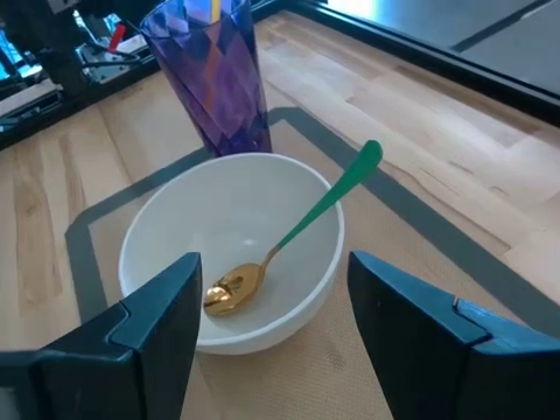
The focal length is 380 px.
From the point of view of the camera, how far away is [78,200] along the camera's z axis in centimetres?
41.4

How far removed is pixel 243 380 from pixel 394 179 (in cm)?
21.1

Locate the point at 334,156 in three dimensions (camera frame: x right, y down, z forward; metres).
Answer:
(0.053, -0.052, 0.378)

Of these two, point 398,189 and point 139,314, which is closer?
point 139,314

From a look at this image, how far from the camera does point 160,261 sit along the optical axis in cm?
27.0

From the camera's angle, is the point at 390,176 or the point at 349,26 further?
the point at 349,26

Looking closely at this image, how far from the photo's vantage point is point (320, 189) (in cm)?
25.7

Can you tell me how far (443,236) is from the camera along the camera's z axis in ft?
0.98

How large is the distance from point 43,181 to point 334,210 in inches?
15.64

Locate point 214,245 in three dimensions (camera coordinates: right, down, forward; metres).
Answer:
(-0.053, 0.028, 0.298)

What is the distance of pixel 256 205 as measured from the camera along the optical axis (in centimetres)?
29.6

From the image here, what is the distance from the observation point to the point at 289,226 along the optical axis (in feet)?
0.94

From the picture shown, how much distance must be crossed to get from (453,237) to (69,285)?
0.33m

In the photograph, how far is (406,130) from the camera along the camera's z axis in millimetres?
383

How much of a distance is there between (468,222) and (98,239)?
333 millimetres

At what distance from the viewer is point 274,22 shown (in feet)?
2.00

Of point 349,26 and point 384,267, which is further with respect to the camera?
point 349,26

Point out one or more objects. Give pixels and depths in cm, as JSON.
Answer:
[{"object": "green-handled gold spoon", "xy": [287, 238], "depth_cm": 25.7}]
